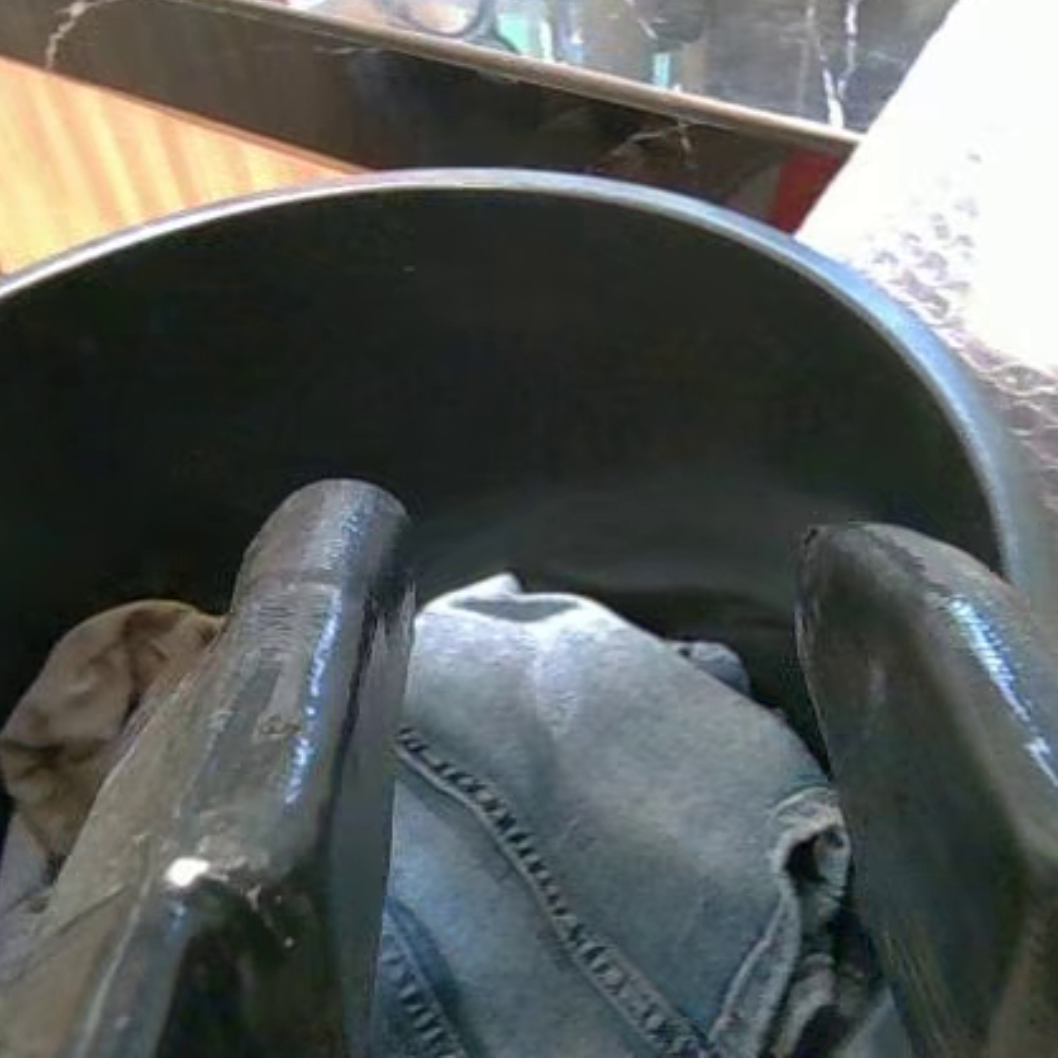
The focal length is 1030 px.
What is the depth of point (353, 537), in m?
0.08
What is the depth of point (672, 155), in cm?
48.4
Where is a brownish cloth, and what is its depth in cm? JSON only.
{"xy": [74, 692], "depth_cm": 32.2}
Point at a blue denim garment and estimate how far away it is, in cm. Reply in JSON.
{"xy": [580, 831], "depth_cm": 31.9}
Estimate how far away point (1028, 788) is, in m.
0.06
